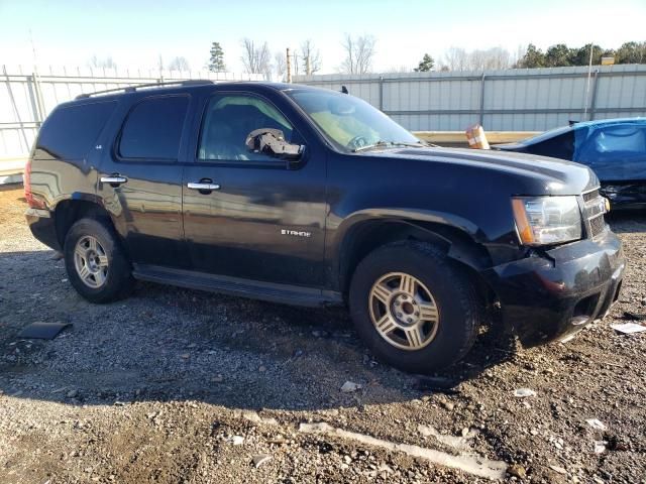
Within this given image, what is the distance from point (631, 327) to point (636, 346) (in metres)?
0.37

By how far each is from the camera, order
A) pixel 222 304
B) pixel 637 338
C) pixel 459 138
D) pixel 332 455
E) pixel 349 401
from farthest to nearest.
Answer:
pixel 459 138 → pixel 222 304 → pixel 637 338 → pixel 349 401 → pixel 332 455

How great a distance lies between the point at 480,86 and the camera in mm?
19750

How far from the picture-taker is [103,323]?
4641 millimetres

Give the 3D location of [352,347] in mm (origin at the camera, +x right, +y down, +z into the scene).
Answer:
(227, 803, 3920)

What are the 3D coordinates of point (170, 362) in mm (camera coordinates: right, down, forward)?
(-1139, 898, 3834)

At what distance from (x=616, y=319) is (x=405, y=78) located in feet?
58.2

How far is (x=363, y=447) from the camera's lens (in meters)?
2.76

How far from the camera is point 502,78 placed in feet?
63.5

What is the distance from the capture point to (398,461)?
263 cm

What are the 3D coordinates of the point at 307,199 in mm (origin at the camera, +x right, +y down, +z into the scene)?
(-110, -303, 3631)

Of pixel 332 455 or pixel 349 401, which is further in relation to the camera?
pixel 349 401

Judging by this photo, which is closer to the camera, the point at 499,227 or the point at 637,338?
the point at 499,227

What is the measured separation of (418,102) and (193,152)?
17.9 meters

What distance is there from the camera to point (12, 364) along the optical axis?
3969 mm

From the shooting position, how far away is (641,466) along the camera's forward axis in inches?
99.3

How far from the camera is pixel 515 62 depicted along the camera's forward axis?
42531 millimetres

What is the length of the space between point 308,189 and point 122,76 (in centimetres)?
1470

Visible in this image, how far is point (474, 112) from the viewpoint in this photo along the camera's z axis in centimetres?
1984

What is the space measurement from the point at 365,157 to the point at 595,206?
162 cm

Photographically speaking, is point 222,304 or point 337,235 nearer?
point 337,235

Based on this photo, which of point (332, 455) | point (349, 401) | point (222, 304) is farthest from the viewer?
point (222, 304)

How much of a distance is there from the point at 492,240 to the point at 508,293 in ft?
1.08
